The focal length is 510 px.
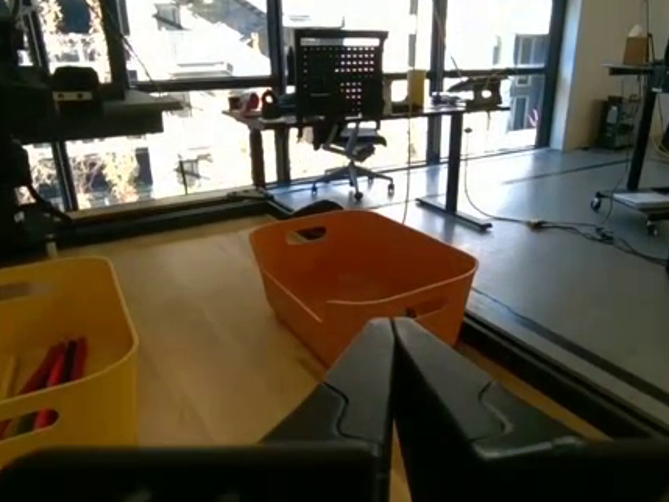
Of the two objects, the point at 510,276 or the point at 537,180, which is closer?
the point at 510,276

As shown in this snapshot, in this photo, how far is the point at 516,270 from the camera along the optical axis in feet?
8.534

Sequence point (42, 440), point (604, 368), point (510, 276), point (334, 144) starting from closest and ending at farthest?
point (42, 440) → point (604, 368) → point (510, 276) → point (334, 144)

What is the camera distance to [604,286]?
240.5 centimetres

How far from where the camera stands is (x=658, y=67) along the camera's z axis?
2892 mm

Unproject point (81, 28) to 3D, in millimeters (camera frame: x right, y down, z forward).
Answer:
(-1502, -1323, 3028)

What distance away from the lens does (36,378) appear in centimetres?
38.7

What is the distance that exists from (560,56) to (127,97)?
510.6cm

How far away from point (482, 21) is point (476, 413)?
5.238 meters

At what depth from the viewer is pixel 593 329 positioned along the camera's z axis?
2.029 meters

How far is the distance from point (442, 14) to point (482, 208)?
6.306 feet

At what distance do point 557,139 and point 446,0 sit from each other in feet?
6.337

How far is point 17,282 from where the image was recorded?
0.429 meters

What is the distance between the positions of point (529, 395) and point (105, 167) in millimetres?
3456

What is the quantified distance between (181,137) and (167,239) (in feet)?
9.939

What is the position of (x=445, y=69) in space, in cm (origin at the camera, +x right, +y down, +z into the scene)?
(101.4, -165.7, 457.8)

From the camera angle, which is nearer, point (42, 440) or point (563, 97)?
point (42, 440)

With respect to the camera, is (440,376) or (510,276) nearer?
(440,376)

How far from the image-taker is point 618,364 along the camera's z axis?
1803mm

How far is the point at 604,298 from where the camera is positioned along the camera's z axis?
2286mm

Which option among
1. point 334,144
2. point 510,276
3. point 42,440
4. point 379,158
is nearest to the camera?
point 42,440

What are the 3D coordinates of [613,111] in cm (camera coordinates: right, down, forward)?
(297.1, -148.5, 526.3)

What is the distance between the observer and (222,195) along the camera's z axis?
0.861 metres
